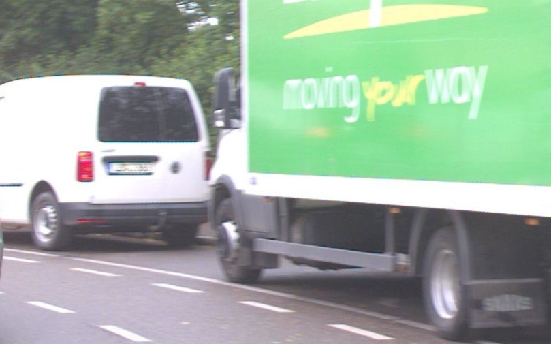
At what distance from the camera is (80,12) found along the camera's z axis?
33.1 meters

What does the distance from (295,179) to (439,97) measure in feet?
9.97

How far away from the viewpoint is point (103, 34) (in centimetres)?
3338

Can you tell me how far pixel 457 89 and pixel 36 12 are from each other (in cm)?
2065

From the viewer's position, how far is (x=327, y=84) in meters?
16.9

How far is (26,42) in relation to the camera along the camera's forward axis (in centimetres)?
3438

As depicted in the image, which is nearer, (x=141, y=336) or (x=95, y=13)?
(x=141, y=336)

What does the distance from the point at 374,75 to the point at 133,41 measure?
17.2 metres

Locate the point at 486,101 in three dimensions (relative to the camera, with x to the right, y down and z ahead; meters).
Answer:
(1.27, -0.42, 14.01)

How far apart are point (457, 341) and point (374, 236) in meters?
2.93

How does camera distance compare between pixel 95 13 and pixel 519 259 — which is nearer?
pixel 519 259

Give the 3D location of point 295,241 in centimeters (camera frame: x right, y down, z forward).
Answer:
(15, 53, 1791)

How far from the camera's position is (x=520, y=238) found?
14.5 m

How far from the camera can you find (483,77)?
14.0 meters

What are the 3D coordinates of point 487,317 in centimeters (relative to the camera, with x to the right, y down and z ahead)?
(132, 90, 1451)

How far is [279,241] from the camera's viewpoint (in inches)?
720

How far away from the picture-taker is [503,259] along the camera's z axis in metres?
14.5

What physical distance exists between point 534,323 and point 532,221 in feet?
2.33

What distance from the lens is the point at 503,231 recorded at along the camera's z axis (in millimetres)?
14515

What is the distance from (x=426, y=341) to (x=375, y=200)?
134 cm
